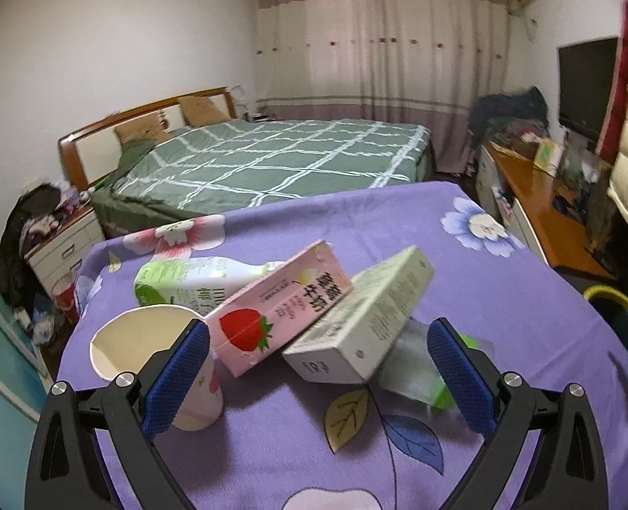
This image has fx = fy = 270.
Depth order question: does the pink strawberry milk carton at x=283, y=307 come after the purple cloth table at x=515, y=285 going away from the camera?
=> No.
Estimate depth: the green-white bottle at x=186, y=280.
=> 8.6 in.
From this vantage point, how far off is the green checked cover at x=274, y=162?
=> 49.0 in.
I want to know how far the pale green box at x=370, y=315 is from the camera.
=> 6.1 in.
